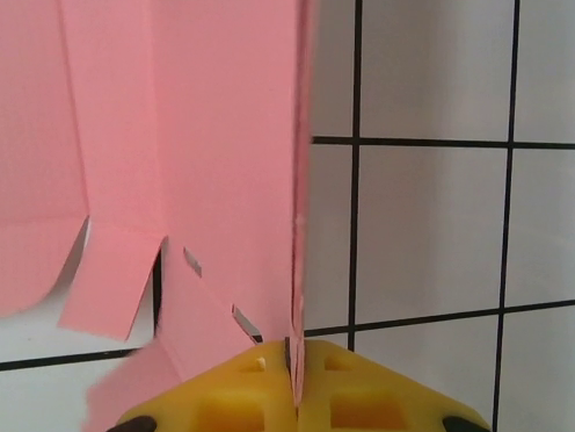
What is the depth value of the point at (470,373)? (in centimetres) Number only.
27.6

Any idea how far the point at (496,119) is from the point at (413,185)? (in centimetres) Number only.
6.6

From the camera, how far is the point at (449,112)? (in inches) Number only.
9.9

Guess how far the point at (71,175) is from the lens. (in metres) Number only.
0.180

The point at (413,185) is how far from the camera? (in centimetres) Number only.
24.9

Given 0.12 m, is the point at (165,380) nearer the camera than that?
No.

